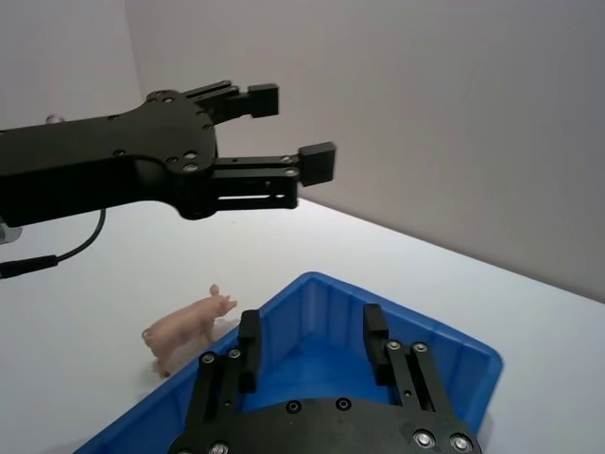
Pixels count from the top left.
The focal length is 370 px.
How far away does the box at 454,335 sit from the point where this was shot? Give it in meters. 0.286
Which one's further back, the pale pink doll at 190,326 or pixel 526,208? pixel 526,208
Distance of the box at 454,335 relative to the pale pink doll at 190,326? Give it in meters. 0.226
